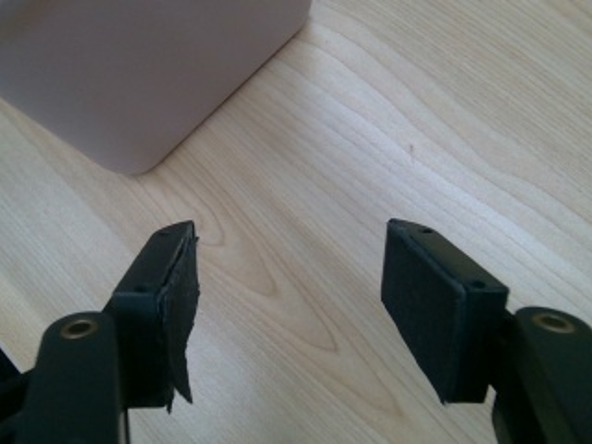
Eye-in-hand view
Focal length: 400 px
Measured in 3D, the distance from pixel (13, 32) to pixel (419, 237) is 4.4 inches.
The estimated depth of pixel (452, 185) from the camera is 8.3 inches.
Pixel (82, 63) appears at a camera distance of 4.7 inches.
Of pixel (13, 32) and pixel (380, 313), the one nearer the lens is pixel (13, 32).
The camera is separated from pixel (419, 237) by 3.7 inches.
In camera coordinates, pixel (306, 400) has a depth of 7.5 inches.
